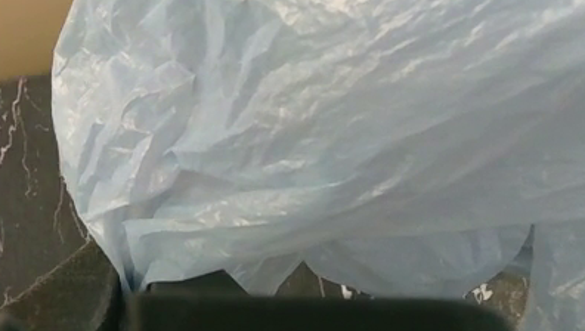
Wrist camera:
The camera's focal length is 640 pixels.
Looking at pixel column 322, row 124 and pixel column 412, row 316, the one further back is pixel column 322, row 124.
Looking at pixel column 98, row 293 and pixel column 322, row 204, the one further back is pixel column 322, row 204.
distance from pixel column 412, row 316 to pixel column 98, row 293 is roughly 57 mm
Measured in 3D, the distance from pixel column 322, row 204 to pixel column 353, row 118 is 15 mm.
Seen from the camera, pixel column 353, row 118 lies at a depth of 105 mm.
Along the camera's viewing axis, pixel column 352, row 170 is 106 mm out.
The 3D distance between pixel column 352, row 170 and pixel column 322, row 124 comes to 9 mm.
